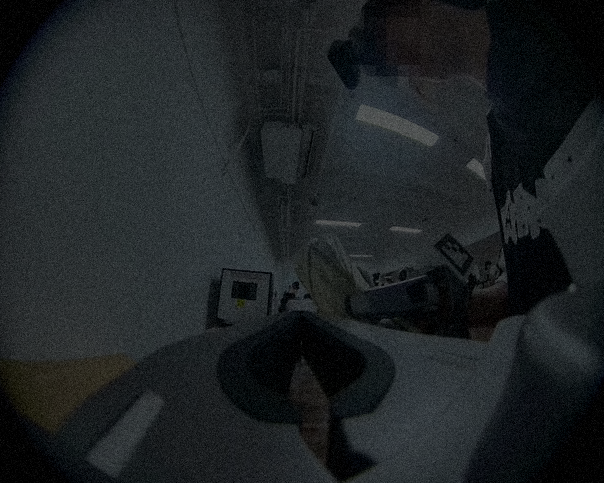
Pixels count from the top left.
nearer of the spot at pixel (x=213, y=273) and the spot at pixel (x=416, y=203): spot at pixel (x=213, y=273)
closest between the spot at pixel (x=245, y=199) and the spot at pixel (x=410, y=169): spot at pixel (x=245, y=199)
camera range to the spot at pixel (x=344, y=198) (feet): 12.5
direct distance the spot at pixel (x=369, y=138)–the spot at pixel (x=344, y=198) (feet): 6.1
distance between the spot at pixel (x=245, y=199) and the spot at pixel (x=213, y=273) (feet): 3.7
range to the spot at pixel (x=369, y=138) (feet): 6.8
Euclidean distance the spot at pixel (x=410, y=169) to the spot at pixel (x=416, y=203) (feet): 5.1
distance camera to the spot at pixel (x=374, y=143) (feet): 7.0
